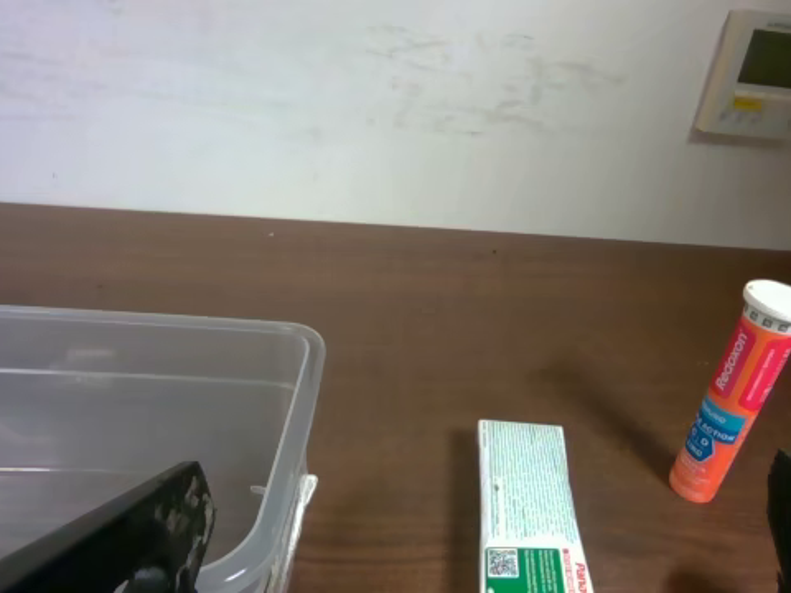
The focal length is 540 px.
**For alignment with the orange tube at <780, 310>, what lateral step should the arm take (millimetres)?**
right 145 millimetres

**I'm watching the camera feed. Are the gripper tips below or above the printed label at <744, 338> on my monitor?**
below

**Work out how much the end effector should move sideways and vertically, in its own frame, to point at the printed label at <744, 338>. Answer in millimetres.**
right 137 millimetres, down 58 millimetres

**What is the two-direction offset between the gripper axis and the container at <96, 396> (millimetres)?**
left 187 millimetres, down 86 millimetres

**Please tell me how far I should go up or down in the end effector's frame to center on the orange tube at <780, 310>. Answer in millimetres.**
down 38 millimetres

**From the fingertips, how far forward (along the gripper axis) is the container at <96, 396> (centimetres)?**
14.8 centimetres

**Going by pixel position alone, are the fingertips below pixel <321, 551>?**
no

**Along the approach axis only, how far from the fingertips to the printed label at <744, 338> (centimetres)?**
16.0 centimetres

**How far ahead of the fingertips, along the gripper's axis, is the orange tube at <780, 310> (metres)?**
0.151 metres

